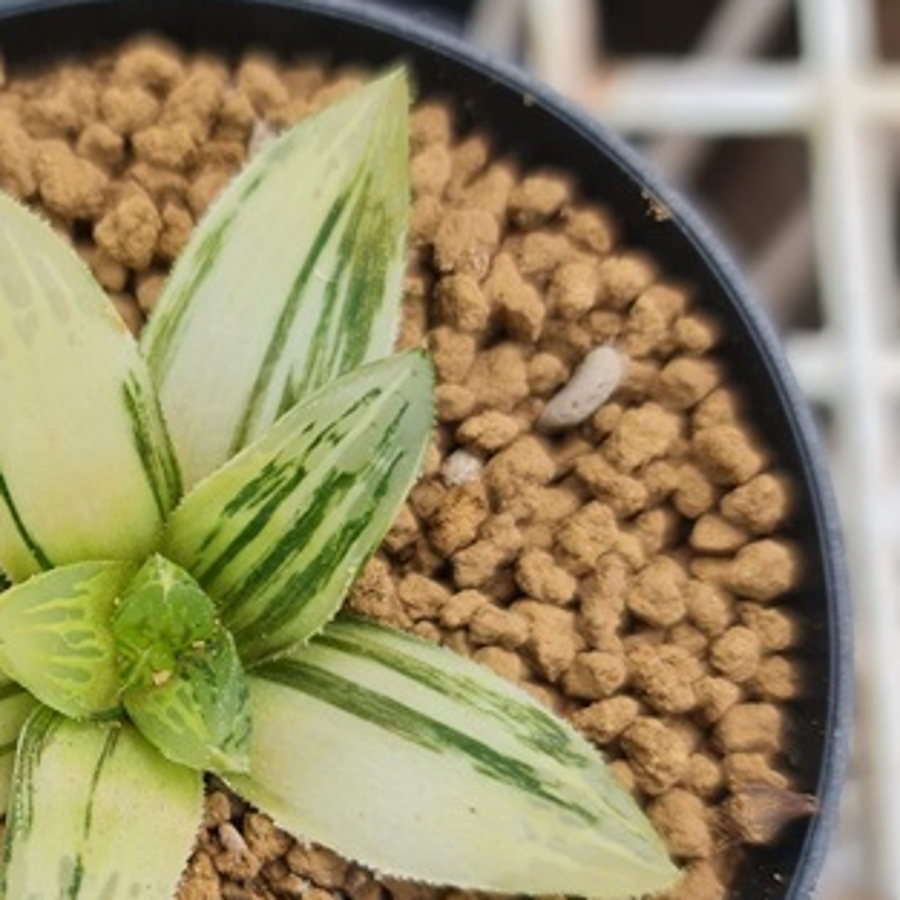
> Report the depth value at the black plastic pot seen at x=234, y=35. No need to be exact. Answer in a sentence.
The black plastic pot seen at x=234, y=35 appears at a camera distance of 8 inches.
> What's the z-distance of the striped green leaf seen at x=438, y=772 from the camera? No need to be exact. Answer in a sentence.
The z-distance from the camera to the striped green leaf seen at x=438, y=772 is 7 inches.
> From where this photo was taken, how far away is the succulent rosette? No need to be exact. Answer in a sentence.
The distance from the camera to the succulent rosette is 7 inches.
> Camera distance of point x=265, y=254? No need to be exact. Answer in a sentence.
Point x=265, y=254 appears at a camera distance of 7 inches.
